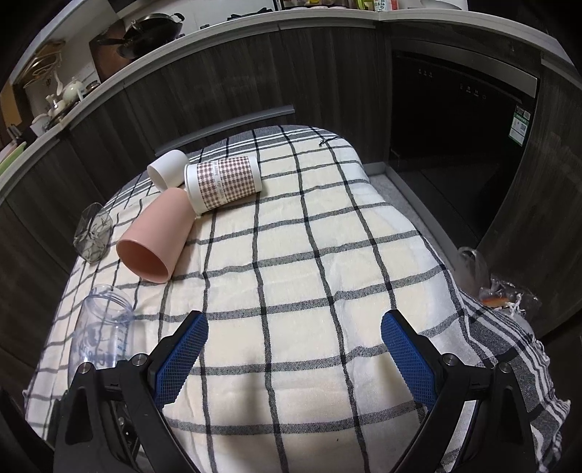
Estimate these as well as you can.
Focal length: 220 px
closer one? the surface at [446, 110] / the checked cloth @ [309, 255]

Comparing the surface at [446, 110] with the checked cloth @ [309, 255], the nearer to the camera is the checked cloth @ [309, 255].

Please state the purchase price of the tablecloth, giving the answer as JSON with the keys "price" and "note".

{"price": null, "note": "The purchase price of the tablecloth cannot be determined from the photo."}

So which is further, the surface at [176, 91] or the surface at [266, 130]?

Of the surface at [176, 91] and the surface at [266, 130], the one with the larger depth is the surface at [176, 91].

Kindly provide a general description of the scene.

The photo shows a table covered with a cloth, viewed from above a gripper with two blue-padded fingers. Several cups and drinking vessels are gathered on the left side of the table, while the rest of its surface is largely clear. Dark, wood-grained cabinets with a light countertop curve around the table in the background.

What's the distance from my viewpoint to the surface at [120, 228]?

In this image, the depth of the surface at [120, 228] is roughly 319 millimetres.

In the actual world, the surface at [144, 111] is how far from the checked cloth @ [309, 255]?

The distance separating the surface at [144, 111] and the checked cloth @ [309, 255] is roughly 850 millimetres.

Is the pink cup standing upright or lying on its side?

Lying on its side.

